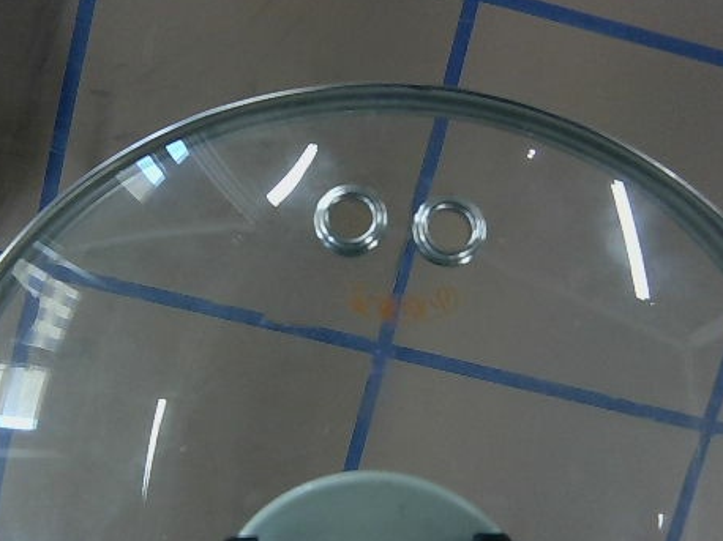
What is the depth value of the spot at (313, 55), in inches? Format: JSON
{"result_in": 18.6}

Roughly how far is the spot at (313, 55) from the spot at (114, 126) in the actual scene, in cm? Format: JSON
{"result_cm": 13.6}

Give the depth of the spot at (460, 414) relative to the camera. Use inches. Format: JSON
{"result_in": 19.1}

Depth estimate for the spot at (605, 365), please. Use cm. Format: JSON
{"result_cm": 45.0}

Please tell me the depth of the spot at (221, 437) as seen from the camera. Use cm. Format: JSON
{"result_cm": 40.6}

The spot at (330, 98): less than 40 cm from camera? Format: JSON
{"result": true}

